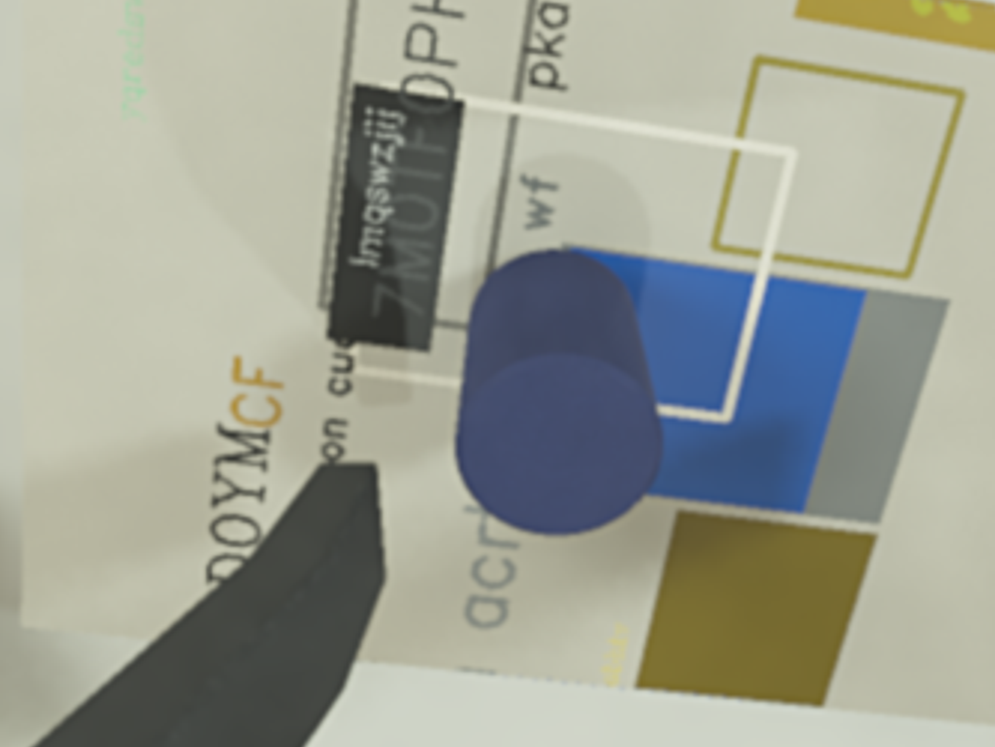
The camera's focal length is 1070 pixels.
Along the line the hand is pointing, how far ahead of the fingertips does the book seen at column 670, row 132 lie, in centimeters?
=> About 2.9 centimeters
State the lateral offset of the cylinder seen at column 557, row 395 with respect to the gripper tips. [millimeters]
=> 20 millimeters to the left
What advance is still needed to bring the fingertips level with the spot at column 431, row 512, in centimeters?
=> About 3.2 centimeters
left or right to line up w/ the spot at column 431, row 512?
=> Left
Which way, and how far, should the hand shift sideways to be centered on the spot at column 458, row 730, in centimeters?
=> 4.5 centimeters to the left
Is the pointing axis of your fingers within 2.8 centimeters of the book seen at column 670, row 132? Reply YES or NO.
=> NO
